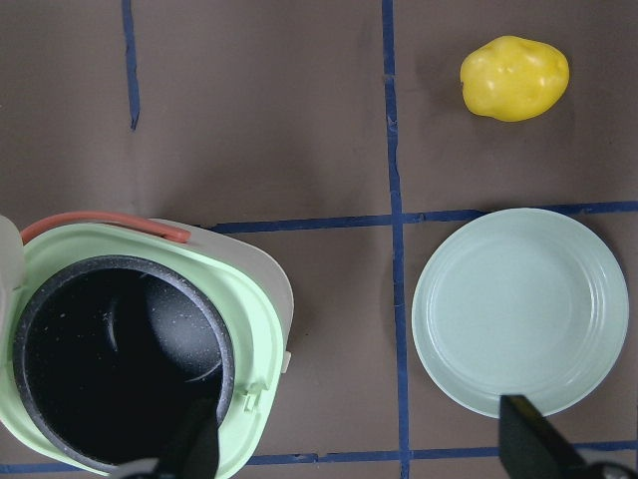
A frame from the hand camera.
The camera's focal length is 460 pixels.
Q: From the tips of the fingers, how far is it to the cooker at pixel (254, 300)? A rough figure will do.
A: Estimated at 14cm.
